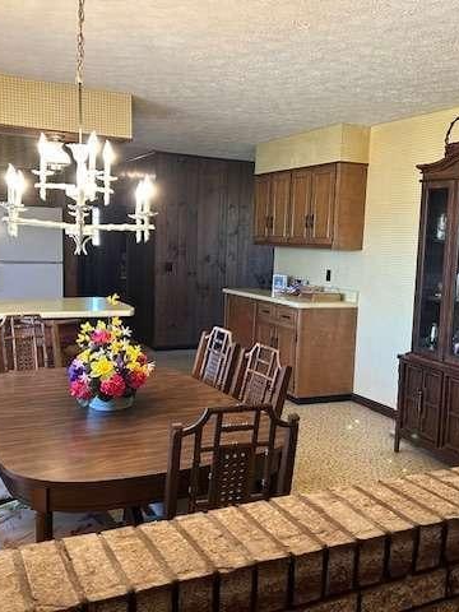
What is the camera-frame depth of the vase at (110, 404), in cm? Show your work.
Edge pixels: (85, 405), (133, 403)
True size across the line of sight ≈ 20.6 cm
Size in pixels = sqrt((133 - 85)^2 + (405 - 403)^2) = 48 px
Focal length ≈ 590 px
Distance = focal length * true size / size in pixels = 590 * 20.6 / 48 = 253.2 cm
